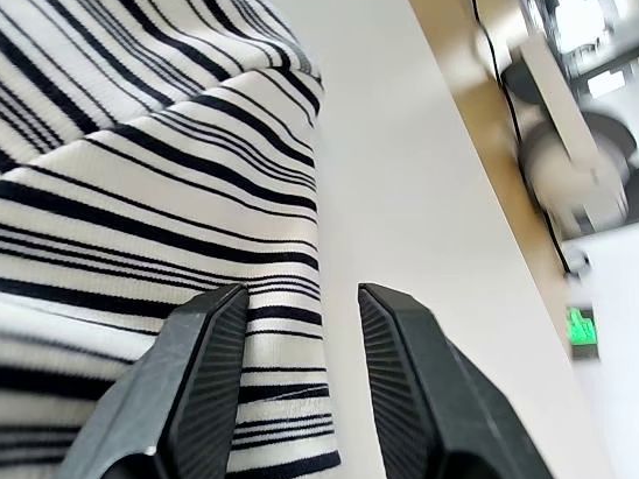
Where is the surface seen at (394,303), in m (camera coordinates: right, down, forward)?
(0.017, 0.015, 0.081)

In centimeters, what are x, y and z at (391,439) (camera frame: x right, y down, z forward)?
(1.4, 3.9, 6.7)

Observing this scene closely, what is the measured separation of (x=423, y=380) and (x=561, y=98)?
497 mm

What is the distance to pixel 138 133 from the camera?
0.092 metres

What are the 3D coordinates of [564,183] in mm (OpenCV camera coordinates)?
(284, -64, 428)

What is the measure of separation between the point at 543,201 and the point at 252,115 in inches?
17.66

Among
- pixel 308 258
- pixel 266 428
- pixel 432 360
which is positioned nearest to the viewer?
pixel 432 360

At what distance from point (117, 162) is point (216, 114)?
34 millimetres

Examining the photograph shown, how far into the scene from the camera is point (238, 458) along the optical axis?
0.260 feet

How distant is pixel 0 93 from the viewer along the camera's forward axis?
7.5 cm

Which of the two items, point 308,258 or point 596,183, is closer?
point 308,258

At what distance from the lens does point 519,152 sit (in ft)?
1.514

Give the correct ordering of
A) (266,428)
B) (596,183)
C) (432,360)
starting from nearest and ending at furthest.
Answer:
(432,360) → (266,428) → (596,183)

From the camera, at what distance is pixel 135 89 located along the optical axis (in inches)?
3.85

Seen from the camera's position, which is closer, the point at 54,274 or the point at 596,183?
the point at 54,274

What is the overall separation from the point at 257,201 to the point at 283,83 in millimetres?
49

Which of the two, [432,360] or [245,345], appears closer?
[432,360]

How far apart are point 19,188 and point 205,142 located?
0.154 feet

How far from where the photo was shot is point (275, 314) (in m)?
0.102

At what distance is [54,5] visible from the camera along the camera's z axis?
0.292ft

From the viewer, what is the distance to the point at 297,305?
10.6cm

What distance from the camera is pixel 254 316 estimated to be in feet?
0.327

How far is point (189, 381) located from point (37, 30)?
89 millimetres
